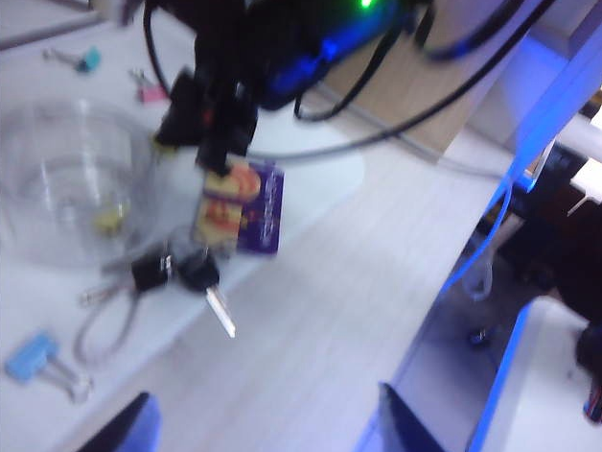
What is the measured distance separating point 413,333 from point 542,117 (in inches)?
15.05

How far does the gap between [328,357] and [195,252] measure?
15.0 cm

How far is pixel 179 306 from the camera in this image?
312 millimetres

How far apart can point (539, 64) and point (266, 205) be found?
0.43 meters

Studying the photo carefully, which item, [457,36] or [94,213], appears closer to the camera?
[94,213]

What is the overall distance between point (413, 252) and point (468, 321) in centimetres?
101.2

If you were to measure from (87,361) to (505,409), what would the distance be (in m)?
0.34

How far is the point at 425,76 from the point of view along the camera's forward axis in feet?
1.76

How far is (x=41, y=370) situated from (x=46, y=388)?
11mm

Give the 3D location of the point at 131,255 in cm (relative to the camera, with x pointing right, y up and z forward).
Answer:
(-12.4, -2.2, 32.4)

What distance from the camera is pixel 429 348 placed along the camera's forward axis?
1.27m

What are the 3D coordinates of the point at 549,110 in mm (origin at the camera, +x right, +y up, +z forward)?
(337, 156, 587)

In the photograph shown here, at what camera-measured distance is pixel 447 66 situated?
516 millimetres

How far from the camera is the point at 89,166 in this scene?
362 millimetres

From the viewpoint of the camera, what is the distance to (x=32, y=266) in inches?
11.88

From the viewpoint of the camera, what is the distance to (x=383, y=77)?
564 millimetres

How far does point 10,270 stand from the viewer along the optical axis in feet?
0.97

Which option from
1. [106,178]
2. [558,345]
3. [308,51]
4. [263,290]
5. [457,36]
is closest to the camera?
[308,51]

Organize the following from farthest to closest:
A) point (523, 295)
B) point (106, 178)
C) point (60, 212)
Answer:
point (523, 295) → point (106, 178) → point (60, 212)

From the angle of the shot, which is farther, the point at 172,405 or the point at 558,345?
the point at 558,345

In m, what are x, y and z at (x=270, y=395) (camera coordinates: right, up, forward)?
(-0.024, -0.136, 0.350)

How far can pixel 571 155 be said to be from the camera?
1.17m

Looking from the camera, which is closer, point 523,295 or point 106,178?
point 106,178
